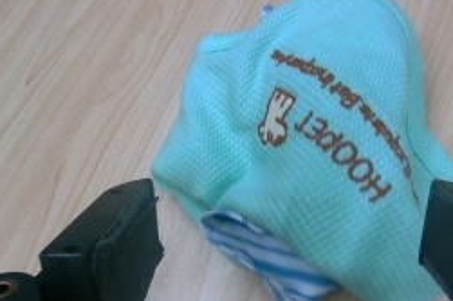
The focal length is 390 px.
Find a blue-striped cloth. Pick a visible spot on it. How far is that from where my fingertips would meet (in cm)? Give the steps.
Where the fingertips would meet: at (296, 218), depth ≈ 11.2 cm
Blue-striped cloth: at (268, 265), depth ≈ 16.2 cm
Ahead = object depth - fingertip depth = 16.2 - 11.2 = 5.0 cm
Right of the fingertips ≈ -0.7 cm
Down from the fingertips ≈ 2.1 cm
Straight-line distance = √(ahead² + right² + down²) = √(5.0² + (-0.7)² + 2.1²) = 5.5 cm
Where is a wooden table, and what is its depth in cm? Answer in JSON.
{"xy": [15, 112], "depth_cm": 24.3}
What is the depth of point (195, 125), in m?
0.17
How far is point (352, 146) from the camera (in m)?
0.14
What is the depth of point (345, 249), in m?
0.14
